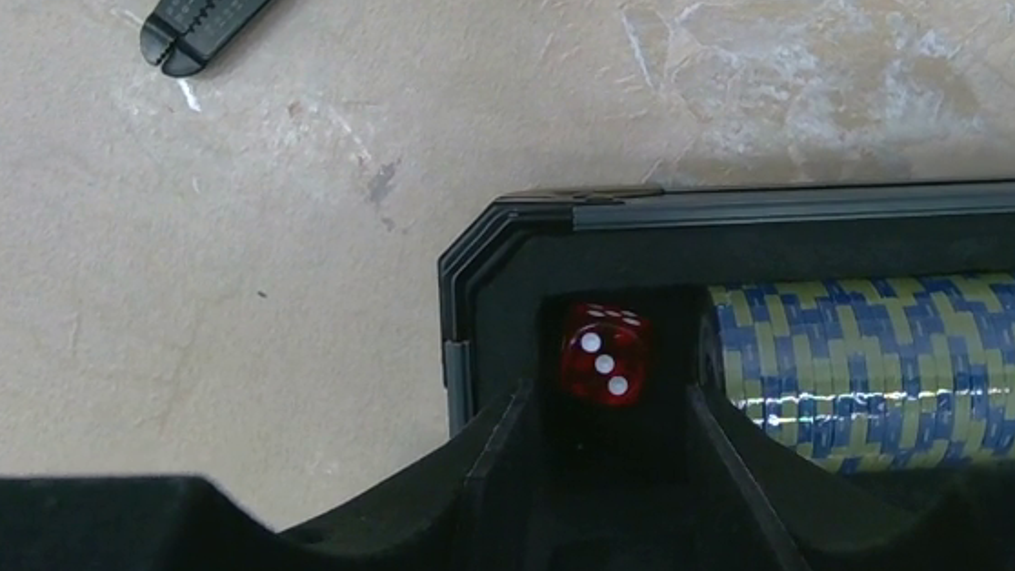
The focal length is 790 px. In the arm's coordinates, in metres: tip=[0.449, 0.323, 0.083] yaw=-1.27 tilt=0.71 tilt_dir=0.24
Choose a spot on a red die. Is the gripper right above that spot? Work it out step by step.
Red die: at (606, 344)
Where the gripper would land: (606, 370)
Offset right in the image ≈ 0.001 m
Offset up in the image ≈ 0.005 m
Image right, in the arm's axes = (cos(yaw), sin(yaw)) = (cos(-1.27), sin(-1.27)) = (0.296, -0.955)
Image up, in the arm's axes = (-sin(yaw), cos(yaw)) = (0.955, 0.296)
Move = offset right × image right + offset up × image up = 0.001 × (0.296, -0.955) + 0.005 × (0.955, 0.296) = (0.005, 0.001) m
Target = tip + move = (0.449, 0.323) + (0.005, 0.001) = (0.454, 0.324) m
Distance to move = √(0.005² + 0.001²) = 0.005 m
Lined up (within 0.02 m)? 0.005 < 0.02, so yes
